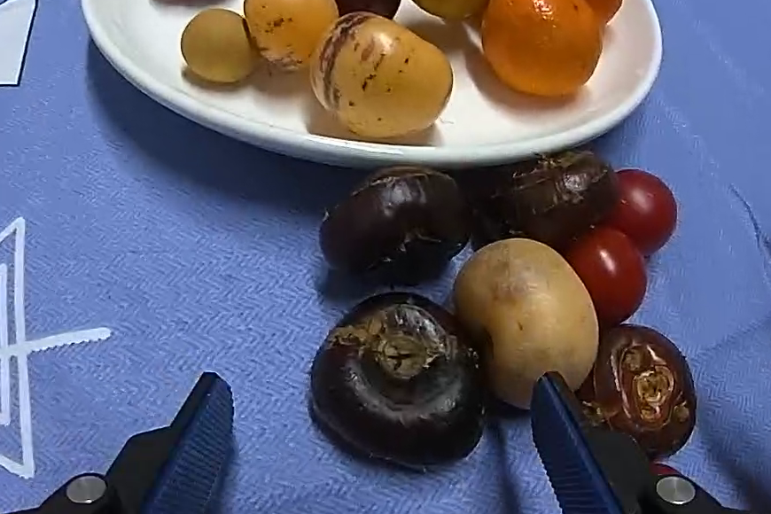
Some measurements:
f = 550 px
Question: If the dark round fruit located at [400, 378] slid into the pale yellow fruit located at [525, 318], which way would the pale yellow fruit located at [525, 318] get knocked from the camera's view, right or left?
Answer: right

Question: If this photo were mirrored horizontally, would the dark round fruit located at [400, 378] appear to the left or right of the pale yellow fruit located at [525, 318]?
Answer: right

